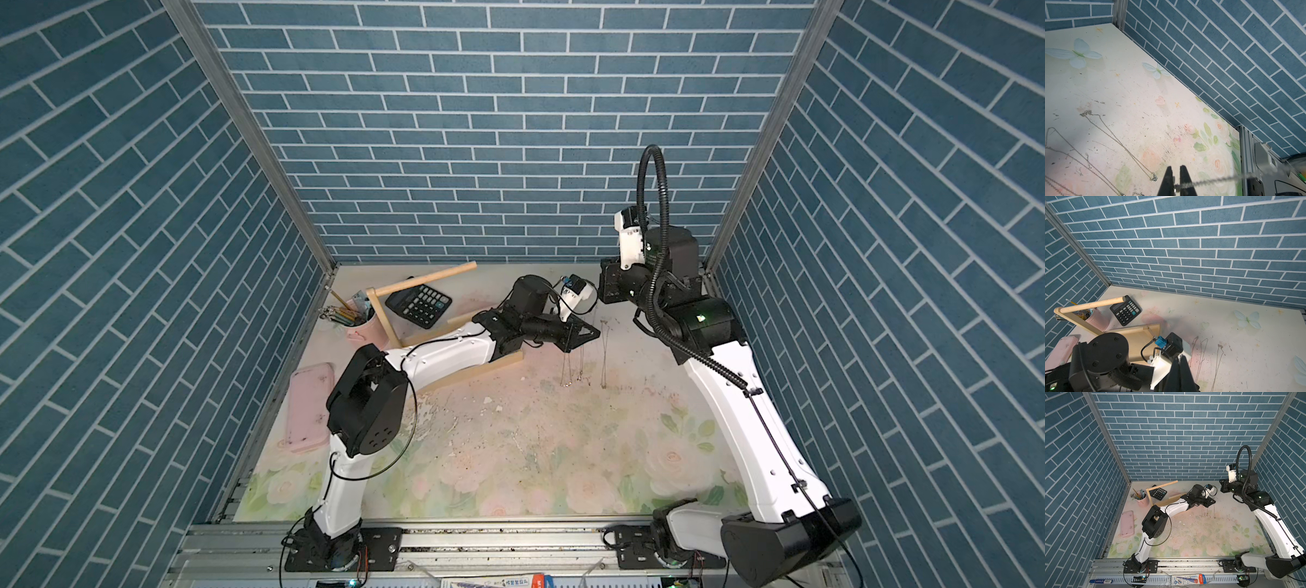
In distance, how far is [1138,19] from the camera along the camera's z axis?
0.46 meters

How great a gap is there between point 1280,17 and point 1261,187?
500mm

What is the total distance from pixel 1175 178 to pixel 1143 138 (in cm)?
11.8

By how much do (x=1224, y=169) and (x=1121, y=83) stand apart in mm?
403

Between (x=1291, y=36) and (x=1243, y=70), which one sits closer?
(x=1291, y=36)

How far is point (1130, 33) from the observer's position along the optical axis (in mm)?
505

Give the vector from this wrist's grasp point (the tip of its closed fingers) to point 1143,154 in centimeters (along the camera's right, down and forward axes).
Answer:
(-7.4, 6.6, 15.5)

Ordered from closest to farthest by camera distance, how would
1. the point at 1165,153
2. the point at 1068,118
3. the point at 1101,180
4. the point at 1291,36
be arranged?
the point at 1101,180 → the point at 1068,118 → the point at 1165,153 → the point at 1291,36

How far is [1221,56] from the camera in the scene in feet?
1.37

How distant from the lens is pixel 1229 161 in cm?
36.9

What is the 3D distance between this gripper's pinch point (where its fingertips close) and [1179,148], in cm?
22.2

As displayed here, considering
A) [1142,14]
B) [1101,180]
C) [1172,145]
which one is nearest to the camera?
[1101,180]

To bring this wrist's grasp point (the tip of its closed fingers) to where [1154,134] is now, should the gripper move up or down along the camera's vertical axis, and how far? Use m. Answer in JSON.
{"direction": "down", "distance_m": 0.034}

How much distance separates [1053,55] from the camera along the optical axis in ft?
0.88

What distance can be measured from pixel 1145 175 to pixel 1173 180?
0.07 metres

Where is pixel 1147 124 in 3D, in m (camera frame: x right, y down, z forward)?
(-0.074, 0.068, 0.292)

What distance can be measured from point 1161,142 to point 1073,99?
0.710ft

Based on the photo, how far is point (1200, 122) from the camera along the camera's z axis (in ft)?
1.32

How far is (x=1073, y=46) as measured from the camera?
0.31 meters

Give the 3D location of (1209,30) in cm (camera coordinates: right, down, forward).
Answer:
(11.6, -21.5, 39.1)

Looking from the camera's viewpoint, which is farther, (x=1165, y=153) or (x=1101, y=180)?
(x=1165, y=153)

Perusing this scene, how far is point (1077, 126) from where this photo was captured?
215 mm

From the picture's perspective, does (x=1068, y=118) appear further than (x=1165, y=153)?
No

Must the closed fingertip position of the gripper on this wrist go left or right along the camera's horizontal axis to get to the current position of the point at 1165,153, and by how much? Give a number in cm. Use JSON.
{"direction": "left", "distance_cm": 2.6}

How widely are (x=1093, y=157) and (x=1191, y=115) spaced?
294 millimetres

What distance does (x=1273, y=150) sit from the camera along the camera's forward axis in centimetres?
54.9

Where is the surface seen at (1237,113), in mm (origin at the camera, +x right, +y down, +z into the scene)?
(297, 72, 517)
